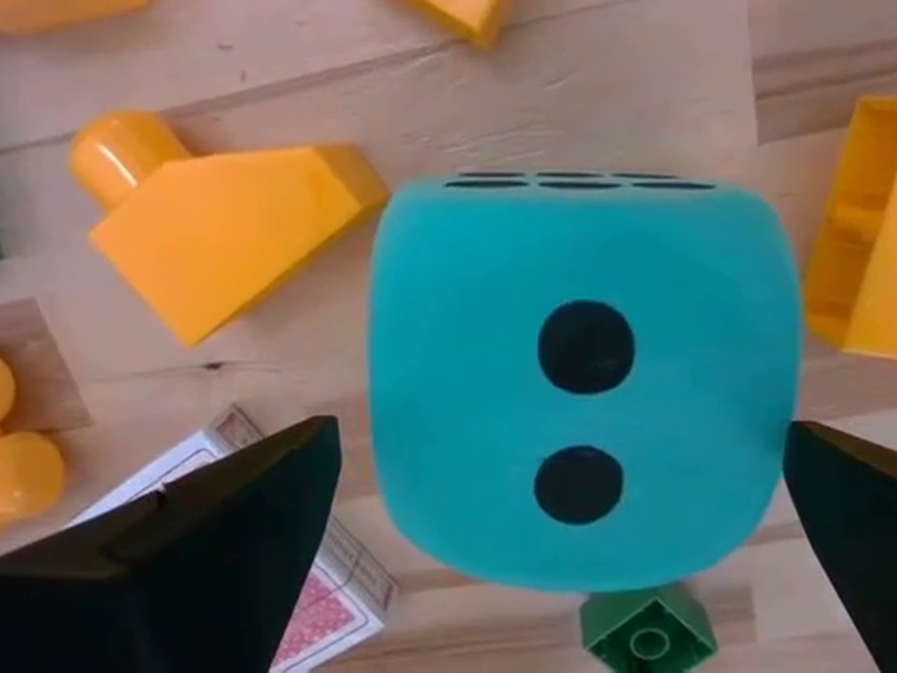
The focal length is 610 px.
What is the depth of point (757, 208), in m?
0.109
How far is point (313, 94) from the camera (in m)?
0.168
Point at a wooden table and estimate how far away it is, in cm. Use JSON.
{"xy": [658, 94], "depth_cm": 16.5}
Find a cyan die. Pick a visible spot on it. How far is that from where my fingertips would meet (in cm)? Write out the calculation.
Where the fingertips would meet: at (568, 444), depth ≈ 10.9 cm
Cyan die: at (583, 400), depth ≈ 10.9 cm
Ahead = object depth - fingertip depth = 10.9 - 10.9 = 0.0 cm
Right of the fingertips ≈ 0.3 cm
Down from the fingertips ≈ -0.8 cm
Total distance = √(ahead² + right² + down²) = √(0.0² + 0.3² + (-0.8)²) = 0.9 cm
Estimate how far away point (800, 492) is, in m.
0.103
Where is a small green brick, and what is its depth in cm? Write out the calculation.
Position in the image: (649, 632)
Opposite edges: (581, 642), (708, 624)
Size in the image = √((708 - 581)² + (642 - 624)²) = 128 px
Actual size ≈ 4.3 cm
Depth = focal length × actual size / size in the image = 610 × 4.3 / 128 = 20.5 cm
